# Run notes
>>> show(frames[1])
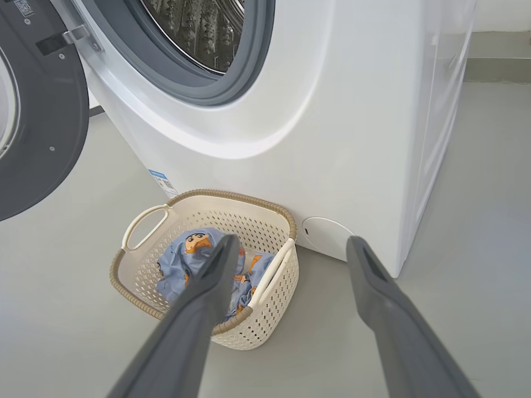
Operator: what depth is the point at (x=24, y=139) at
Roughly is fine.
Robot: 43 centimetres
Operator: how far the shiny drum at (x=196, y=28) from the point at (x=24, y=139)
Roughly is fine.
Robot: 32 centimetres
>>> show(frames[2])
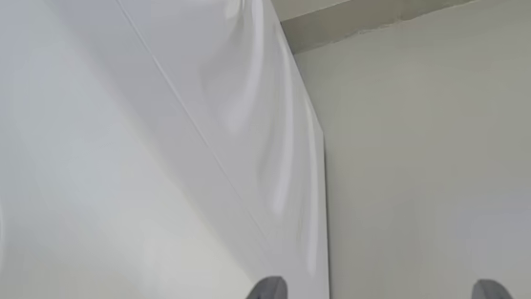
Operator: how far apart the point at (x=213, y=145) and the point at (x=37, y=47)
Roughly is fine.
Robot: 12 centimetres
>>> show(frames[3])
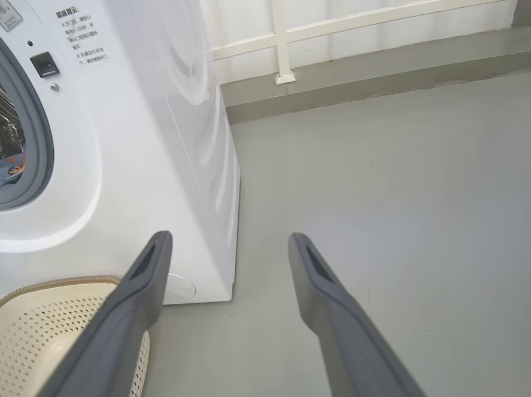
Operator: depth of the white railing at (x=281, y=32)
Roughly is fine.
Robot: 97 centimetres
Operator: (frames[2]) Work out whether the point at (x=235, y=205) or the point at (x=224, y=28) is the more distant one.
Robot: the point at (x=224, y=28)
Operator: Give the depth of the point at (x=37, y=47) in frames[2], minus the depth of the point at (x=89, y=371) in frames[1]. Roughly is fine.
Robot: -21 centimetres
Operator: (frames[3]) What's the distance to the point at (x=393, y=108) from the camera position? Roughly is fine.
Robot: 94 centimetres
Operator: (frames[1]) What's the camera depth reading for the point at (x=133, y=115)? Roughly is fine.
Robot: 49 centimetres
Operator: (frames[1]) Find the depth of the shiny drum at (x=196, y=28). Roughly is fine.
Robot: 46 centimetres
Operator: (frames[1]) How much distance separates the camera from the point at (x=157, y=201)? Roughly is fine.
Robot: 76 centimetres
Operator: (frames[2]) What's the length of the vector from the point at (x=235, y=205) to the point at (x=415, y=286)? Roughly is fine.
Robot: 24 centimetres
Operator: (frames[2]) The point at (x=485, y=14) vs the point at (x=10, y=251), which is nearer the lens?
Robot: the point at (x=10, y=251)
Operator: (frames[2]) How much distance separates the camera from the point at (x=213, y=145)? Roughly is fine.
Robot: 33 centimetres
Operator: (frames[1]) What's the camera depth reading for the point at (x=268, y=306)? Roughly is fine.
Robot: 34 centimetres
